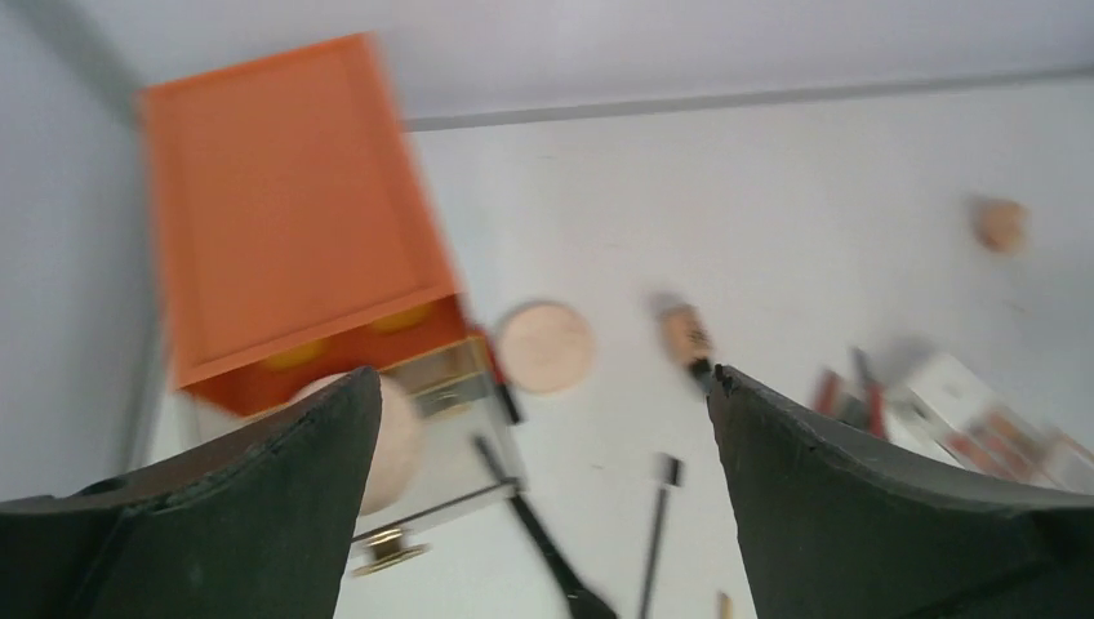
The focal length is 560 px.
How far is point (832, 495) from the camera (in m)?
0.08
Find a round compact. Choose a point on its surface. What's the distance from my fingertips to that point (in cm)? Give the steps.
Where the fingertips would meet: pixel (543, 378), depth ≈ 14.9 cm
Round compact: pixel (545, 341), depth ≈ 52.3 cm
Forward = object depth - fingertip depth = 52.3 - 14.9 = 37.4 cm
Right of the fingertips ≈ -0.3 cm
Down from the fingertips ≈ 1.0 cm
Total distance = sqrt(forward^2 + right^2 + down^2) = sqrt(37.4^2 + (-0.3)^2 + 1.0^2) = 37.4 cm
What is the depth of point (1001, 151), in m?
0.63
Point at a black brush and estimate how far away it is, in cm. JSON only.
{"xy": [670, 476], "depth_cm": 48.2}
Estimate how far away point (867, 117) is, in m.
0.65
